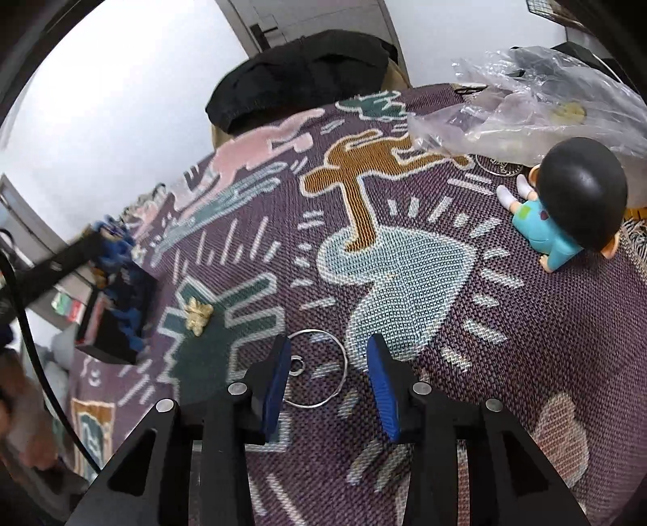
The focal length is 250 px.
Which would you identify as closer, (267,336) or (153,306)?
(267,336)

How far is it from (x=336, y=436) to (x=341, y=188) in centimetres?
20.5

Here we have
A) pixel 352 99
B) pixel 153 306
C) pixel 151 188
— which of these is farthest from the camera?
pixel 151 188

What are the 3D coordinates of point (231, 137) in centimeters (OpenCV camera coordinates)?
(-23.3, -34.3, 50.3)

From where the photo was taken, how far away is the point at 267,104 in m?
0.461

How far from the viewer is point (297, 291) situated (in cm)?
18.1

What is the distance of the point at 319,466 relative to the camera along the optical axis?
0.354 feet

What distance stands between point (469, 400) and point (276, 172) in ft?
1.005

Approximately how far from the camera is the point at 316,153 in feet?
0.936

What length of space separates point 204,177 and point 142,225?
0.187 m

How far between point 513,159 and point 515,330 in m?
0.121

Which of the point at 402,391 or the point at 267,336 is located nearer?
the point at 402,391

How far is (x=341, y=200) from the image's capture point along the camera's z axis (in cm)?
21.9

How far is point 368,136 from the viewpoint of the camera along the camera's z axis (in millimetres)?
269

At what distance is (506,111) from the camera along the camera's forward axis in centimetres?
11.7

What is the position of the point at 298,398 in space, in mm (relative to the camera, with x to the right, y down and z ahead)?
(-18, 72, 137)

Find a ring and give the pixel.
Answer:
(320,368)

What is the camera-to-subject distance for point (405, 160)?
22.1 cm
